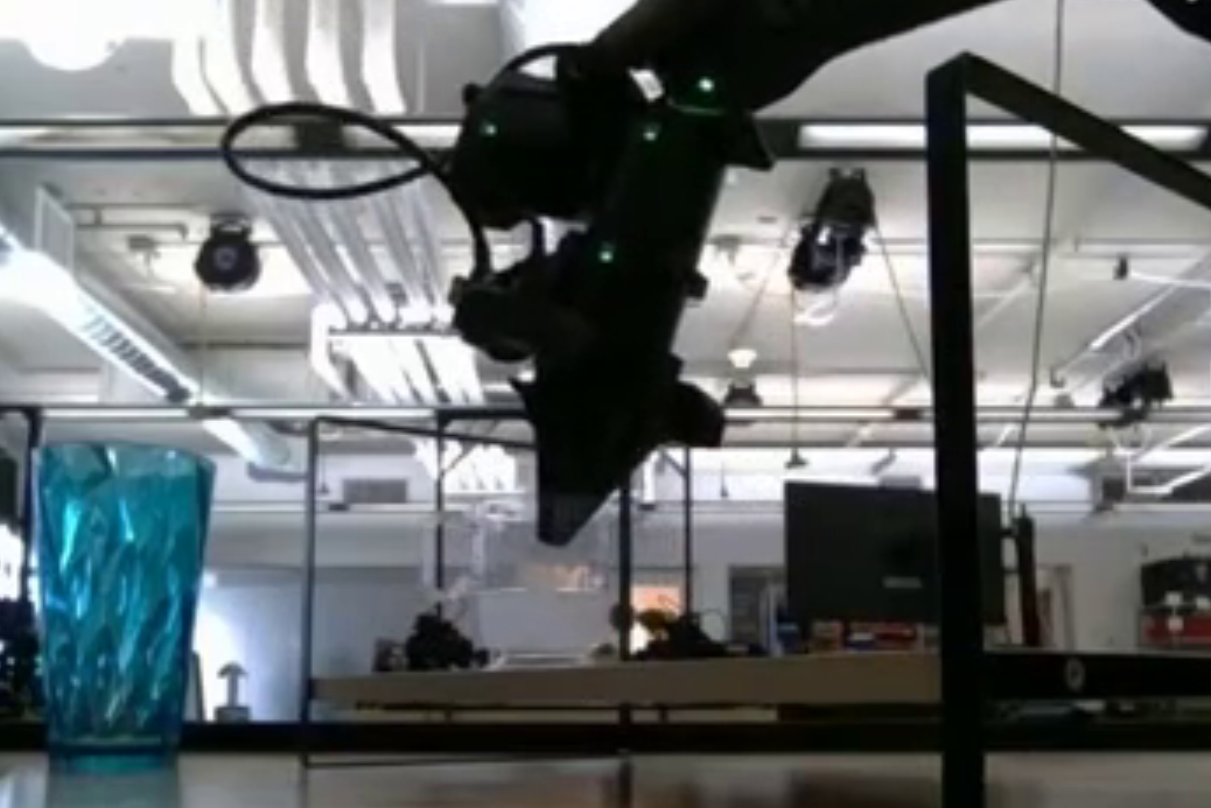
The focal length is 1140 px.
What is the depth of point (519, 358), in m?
0.608
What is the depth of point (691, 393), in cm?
59.3
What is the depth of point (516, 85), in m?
0.580
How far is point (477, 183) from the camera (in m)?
0.574
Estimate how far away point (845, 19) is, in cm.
51.8
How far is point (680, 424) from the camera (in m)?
0.628
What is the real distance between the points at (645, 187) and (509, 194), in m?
0.079
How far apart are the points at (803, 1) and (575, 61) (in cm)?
10.6
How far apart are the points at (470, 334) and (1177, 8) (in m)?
0.345
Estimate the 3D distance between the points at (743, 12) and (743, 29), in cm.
0.8
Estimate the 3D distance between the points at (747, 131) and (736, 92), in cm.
4.1
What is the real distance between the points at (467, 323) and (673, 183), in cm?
12.6
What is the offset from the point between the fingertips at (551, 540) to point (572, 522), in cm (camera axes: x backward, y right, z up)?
0.4, 1.0, 0.8
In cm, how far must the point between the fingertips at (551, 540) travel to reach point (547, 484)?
2.8
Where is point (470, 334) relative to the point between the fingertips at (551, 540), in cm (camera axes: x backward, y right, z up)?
7.8, -3.2, 8.5
